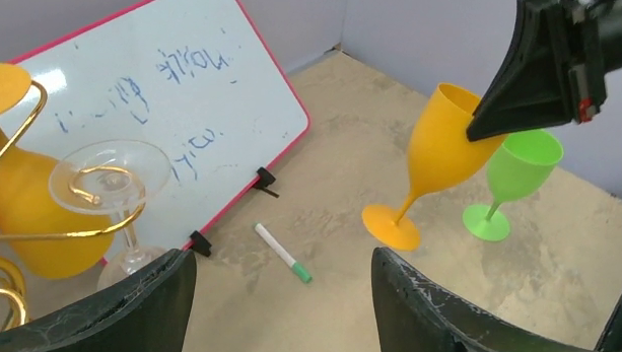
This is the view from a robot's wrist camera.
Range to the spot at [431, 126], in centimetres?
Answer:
It's about 41.3 cm away.
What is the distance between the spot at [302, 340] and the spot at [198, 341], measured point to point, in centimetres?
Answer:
Roughly 12.8 cm.
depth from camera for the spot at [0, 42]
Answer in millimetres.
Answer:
524 mm, roughly.
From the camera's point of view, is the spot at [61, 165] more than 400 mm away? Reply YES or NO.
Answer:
NO
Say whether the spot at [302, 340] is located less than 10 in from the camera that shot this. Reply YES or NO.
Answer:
NO
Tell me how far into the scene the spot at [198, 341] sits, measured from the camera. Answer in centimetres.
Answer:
Depth: 52.4 cm.
